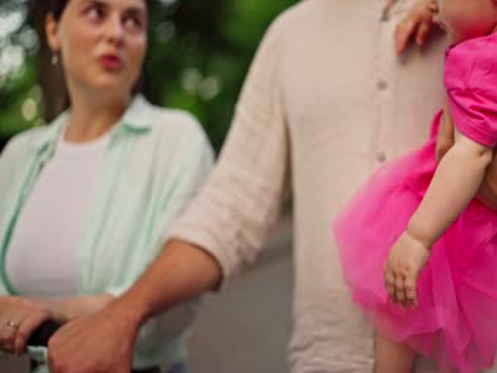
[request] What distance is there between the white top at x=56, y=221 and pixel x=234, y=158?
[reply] 36.6 centimetres or so.
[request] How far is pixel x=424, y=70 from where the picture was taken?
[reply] 198.1 centimetres, roughly.
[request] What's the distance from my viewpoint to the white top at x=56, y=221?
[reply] Roughly 226.7 centimetres from the viewpoint.
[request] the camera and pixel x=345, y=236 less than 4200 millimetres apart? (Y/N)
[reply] Y
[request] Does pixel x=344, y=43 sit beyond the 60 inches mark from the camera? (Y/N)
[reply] Y
